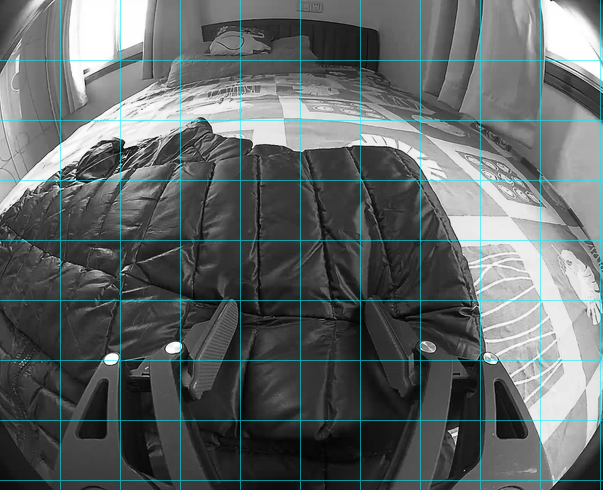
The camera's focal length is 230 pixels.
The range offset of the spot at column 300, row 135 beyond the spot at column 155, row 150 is 7.2 cm.
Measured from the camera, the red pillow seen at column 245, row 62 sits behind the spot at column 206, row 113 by 46.5 cm.
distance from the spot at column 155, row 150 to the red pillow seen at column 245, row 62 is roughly 97.5 cm
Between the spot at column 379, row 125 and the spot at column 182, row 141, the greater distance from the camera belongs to the spot at column 379, row 125.
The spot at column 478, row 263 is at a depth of 14.3 cm.
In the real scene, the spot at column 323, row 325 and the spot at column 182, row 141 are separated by 23.2 cm, point to point.
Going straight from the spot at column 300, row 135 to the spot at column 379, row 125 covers 15.6 cm.
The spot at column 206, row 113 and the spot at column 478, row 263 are 45.4 cm apart.
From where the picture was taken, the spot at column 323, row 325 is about 10.4 cm away.
